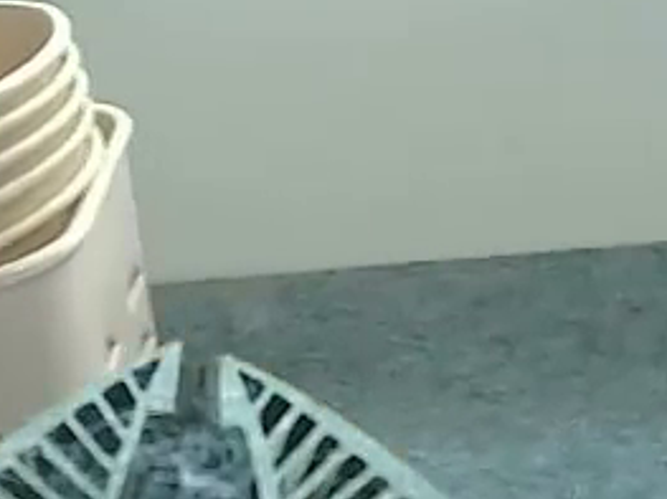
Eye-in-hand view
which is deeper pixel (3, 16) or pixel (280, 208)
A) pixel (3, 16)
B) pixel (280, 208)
B
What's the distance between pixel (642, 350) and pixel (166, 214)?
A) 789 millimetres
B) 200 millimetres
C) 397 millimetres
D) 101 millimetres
B
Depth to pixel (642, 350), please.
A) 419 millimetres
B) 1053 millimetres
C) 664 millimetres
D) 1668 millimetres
A
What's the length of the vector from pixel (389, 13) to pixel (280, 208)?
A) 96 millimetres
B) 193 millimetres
A
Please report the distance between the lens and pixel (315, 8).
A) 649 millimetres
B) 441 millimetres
B
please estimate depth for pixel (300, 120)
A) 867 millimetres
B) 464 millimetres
B
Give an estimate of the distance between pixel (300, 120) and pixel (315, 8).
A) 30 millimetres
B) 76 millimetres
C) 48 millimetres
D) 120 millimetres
C
